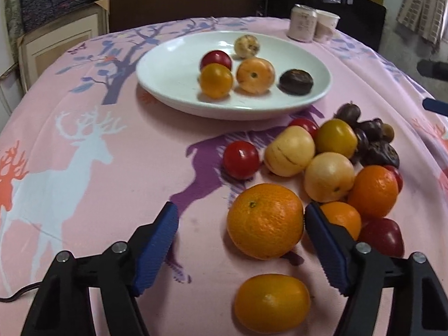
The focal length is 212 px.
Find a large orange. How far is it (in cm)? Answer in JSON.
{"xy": [265, 221], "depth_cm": 10.8}
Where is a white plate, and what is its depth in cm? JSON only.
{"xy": [161, 80], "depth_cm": 24.8}
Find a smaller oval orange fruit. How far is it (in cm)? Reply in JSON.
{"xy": [271, 302], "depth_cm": 8.3}
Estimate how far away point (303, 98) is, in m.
0.241
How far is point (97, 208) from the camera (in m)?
0.137
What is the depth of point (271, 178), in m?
0.175
